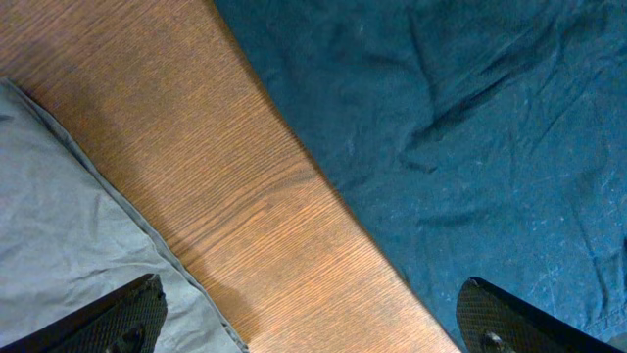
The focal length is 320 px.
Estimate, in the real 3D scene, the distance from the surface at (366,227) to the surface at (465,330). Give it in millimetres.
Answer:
About 170mm.
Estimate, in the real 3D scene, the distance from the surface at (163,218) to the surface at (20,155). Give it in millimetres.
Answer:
About 113mm.
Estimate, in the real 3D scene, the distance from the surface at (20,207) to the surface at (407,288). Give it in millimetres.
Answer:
About 327mm.
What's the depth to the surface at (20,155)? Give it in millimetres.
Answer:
Around 240mm.
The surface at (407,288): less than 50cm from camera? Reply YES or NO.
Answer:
YES.
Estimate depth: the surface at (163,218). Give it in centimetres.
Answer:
That's 26.3cm.
